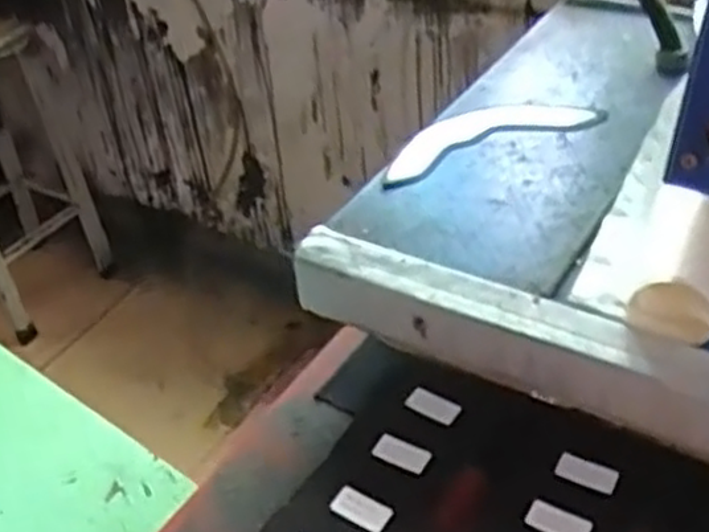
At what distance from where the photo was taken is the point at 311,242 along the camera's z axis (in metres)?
0.639

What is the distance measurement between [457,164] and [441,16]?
78.3 centimetres

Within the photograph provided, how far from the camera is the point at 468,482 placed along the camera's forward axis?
24.05 inches

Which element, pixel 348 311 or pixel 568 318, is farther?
pixel 348 311

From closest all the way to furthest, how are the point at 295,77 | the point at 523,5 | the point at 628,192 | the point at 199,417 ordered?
the point at 628,192 < the point at 523,5 < the point at 295,77 < the point at 199,417

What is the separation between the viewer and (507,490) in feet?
1.977

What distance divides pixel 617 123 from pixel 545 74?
108 mm

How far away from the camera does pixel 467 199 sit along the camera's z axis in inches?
26.58

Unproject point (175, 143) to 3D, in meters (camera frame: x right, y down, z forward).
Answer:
(-0.403, -0.275, 1.961)

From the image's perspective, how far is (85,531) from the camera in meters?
0.710

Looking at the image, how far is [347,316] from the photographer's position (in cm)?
64.4

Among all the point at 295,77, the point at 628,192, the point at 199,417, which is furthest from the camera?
the point at 199,417

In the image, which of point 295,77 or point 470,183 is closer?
point 470,183

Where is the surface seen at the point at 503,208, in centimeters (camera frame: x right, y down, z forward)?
(11.2, -4.3, 66.2)

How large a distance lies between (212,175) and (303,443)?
1.383 m

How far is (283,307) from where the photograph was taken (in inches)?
80.55

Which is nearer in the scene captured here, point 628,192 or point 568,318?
point 568,318

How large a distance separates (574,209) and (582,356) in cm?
15.2

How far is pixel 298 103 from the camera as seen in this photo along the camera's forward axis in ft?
5.745

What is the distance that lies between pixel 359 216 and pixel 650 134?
0.754 ft

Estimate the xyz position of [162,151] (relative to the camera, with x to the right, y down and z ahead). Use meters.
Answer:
(-0.442, -0.262, 2.002)

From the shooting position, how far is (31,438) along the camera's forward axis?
0.784 m

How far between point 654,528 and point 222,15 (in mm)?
1344
